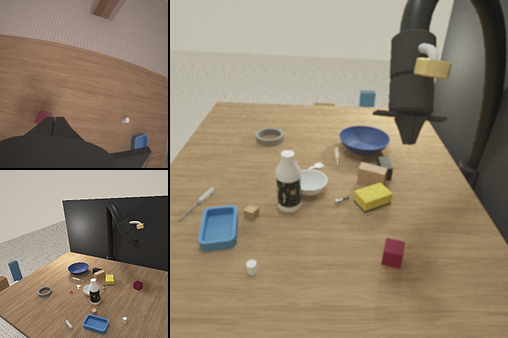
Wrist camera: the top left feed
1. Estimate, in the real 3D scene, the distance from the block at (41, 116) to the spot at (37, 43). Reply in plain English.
Straight-line distance, the block at (41, 116) to the spot at (37, 43): 26.7 cm.
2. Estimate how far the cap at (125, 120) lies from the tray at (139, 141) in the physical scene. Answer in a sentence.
The tray at (139, 141) and the cap at (125, 120) sit about 13.2 cm from each other.
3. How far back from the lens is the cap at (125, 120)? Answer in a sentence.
The camera is separated from the cap at (125, 120) by 42.1 cm.
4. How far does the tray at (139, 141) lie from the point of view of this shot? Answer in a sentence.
Relative to the camera, the tray at (139, 141) sits at a depth of 44.1 cm.
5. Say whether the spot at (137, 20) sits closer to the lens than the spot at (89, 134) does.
Nope.
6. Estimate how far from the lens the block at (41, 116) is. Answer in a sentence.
In camera coordinates, the block at (41, 116) has a depth of 32.4 cm.
